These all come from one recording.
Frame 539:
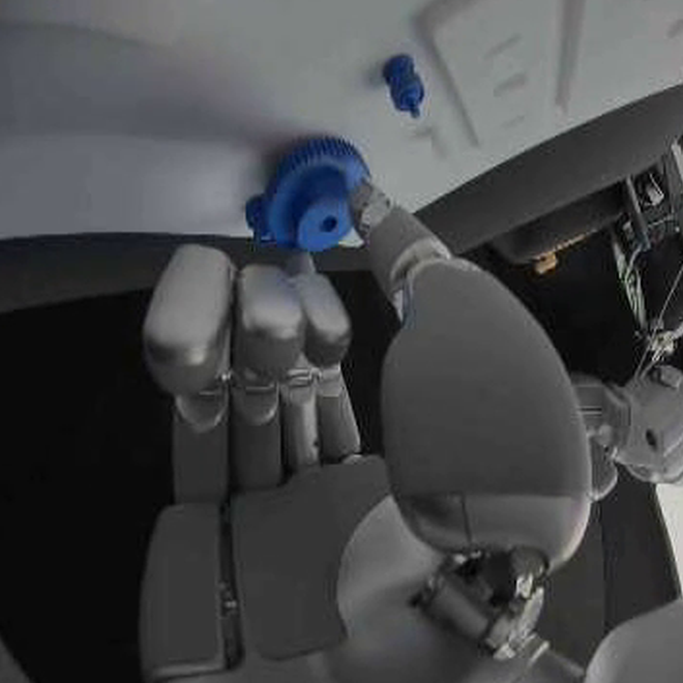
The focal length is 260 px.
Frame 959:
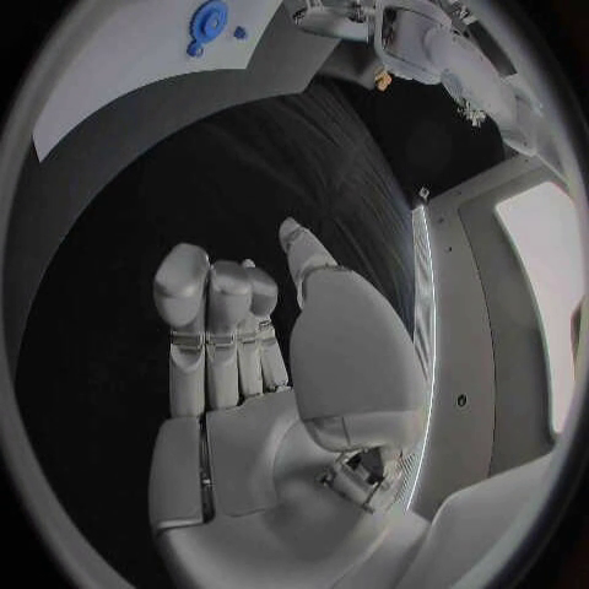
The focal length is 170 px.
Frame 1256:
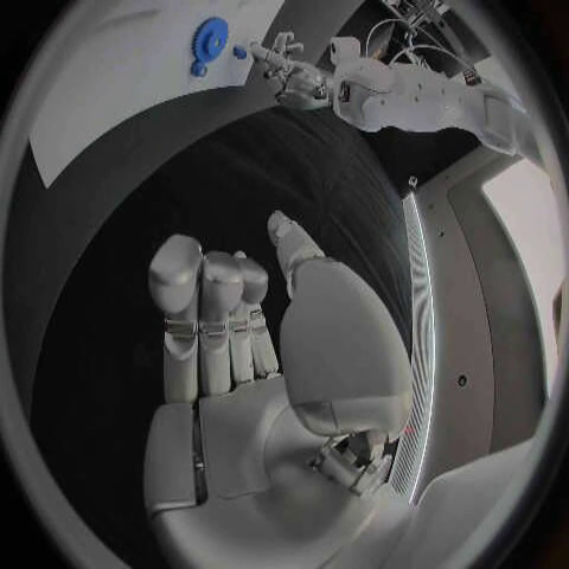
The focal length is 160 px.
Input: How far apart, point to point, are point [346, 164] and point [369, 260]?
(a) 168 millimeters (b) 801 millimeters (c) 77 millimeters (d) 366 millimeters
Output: b
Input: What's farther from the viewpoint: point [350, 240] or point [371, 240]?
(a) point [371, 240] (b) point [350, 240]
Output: a
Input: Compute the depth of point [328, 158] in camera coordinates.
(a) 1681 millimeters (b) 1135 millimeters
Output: b
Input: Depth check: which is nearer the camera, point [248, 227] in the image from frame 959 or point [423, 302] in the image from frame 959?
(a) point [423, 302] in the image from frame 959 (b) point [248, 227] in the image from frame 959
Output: b
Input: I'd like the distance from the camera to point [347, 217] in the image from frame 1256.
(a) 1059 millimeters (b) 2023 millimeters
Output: a
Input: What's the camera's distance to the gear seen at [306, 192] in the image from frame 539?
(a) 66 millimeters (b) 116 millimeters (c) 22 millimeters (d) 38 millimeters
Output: b
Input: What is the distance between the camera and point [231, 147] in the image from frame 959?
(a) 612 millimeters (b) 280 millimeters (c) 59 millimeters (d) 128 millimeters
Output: a
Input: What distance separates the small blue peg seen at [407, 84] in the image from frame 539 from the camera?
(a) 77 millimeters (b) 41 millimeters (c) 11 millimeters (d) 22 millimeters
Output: a
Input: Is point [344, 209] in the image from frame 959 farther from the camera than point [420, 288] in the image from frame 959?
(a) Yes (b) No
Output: b
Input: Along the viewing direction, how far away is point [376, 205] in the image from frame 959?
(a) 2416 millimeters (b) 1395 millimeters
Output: b
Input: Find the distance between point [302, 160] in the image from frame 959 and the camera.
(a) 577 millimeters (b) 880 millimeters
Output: b
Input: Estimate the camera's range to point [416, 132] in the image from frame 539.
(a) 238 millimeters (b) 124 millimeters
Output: b
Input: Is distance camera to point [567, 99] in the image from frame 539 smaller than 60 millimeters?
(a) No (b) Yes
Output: a
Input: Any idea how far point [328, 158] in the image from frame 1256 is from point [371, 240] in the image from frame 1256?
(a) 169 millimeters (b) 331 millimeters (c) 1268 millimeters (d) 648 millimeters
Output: d
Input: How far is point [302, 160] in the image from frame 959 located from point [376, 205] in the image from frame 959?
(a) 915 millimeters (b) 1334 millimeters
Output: a
